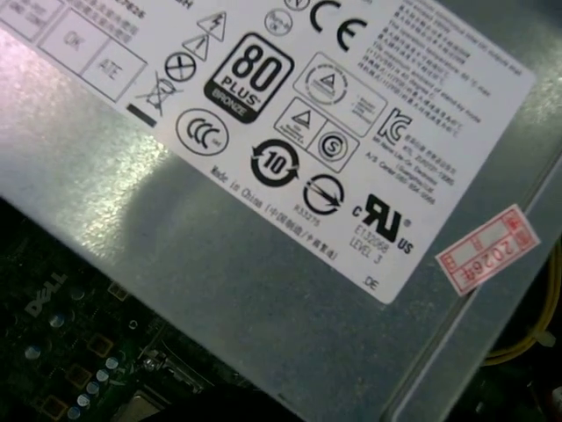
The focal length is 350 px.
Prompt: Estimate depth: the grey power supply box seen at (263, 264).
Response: 4.9 cm

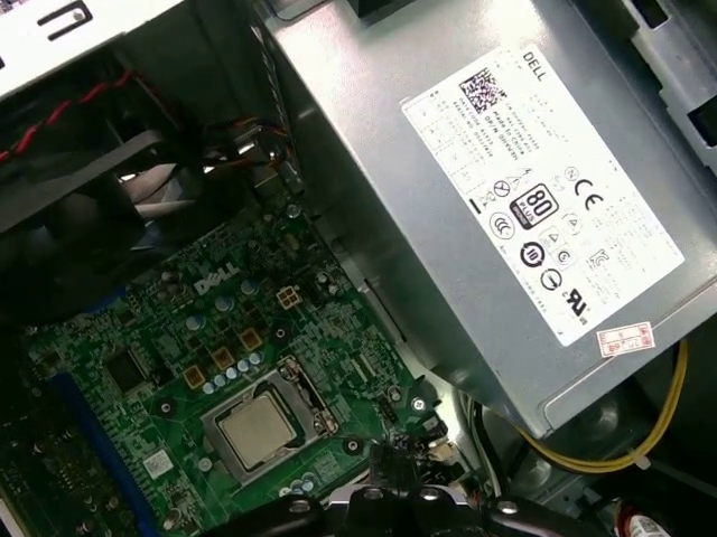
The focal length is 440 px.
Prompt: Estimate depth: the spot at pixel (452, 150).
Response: 11.9 cm

